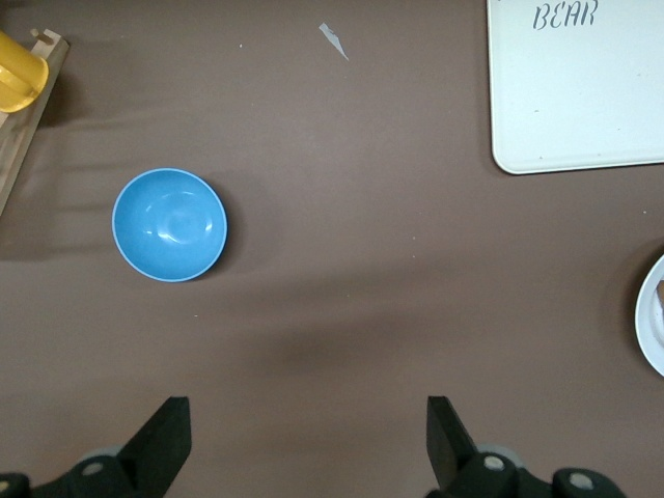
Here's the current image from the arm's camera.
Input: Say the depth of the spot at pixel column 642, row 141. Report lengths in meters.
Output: 0.524
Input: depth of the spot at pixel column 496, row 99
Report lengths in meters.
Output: 0.512
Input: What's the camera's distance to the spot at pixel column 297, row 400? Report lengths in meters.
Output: 0.558
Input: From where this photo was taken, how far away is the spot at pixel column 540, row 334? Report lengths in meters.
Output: 0.555
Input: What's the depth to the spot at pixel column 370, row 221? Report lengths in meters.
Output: 0.529
